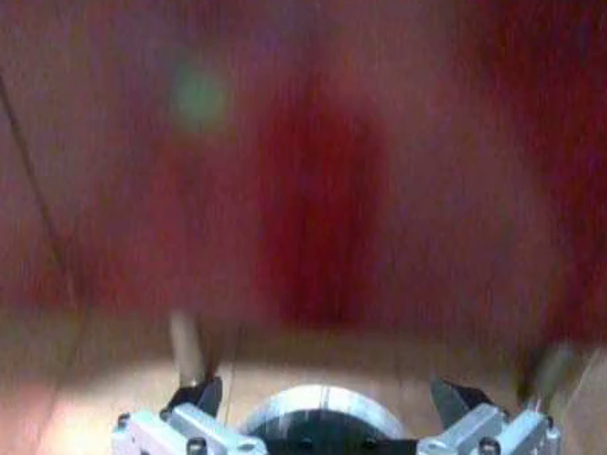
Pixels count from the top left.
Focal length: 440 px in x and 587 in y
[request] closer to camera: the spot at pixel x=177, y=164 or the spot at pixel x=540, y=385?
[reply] the spot at pixel x=177, y=164
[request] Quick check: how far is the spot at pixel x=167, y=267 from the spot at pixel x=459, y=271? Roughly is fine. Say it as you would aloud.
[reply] thirty-eight centimetres
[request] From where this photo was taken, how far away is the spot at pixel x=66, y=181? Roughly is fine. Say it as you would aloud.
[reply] fifty-one centimetres
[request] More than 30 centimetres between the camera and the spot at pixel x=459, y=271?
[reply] yes
